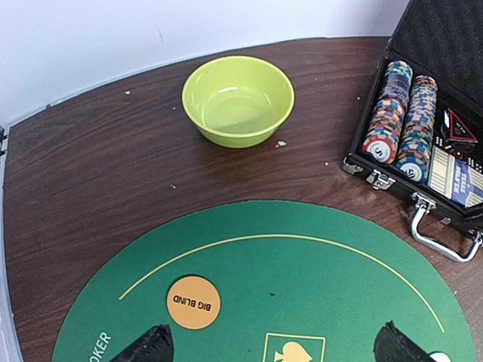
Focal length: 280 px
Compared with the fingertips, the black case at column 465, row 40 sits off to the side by 26 centimetres right.
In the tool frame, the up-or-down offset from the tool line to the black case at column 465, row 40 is 17 centimetres up.
